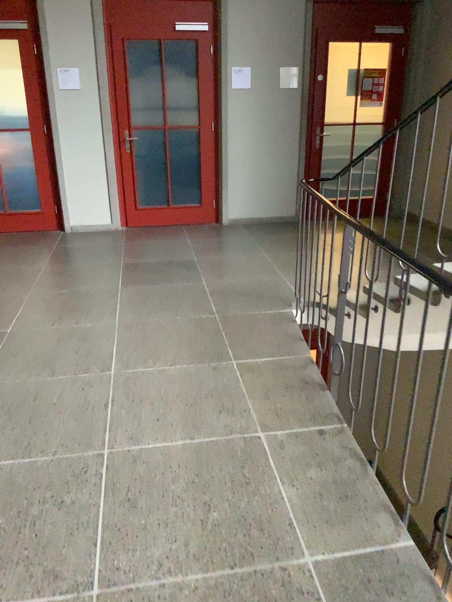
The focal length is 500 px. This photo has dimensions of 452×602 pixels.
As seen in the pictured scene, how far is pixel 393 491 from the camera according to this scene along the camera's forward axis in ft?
6.11

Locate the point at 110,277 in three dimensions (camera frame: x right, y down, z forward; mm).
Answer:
(-967, -143, 4230)

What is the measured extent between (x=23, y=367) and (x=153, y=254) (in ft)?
7.35

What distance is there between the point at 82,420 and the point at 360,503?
1.29 m

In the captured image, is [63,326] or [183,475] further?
[63,326]

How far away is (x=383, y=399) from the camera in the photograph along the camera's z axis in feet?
6.29

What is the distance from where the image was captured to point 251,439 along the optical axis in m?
2.24

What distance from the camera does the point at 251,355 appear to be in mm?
2969

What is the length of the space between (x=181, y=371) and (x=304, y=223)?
121cm

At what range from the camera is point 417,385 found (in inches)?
65.9

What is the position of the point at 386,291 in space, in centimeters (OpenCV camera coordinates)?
(64, -1, 199)

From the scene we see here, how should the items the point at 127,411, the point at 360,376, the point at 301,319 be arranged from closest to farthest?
the point at 360,376, the point at 127,411, the point at 301,319

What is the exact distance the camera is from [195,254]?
4895 millimetres

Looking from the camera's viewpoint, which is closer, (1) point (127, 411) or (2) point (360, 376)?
(2) point (360, 376)

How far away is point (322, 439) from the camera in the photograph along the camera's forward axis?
7.33 ft

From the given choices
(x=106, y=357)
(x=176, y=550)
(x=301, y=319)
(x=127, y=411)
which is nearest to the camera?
(x=176, y=550)

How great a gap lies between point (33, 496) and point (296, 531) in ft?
3.28

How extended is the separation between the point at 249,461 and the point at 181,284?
2.17 m

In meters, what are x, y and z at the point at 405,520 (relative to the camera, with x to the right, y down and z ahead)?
(0.64, 0.80, 1.78)

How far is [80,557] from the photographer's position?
65.1 inches

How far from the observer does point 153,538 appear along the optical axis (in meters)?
1.73

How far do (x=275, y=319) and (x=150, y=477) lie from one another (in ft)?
5.47
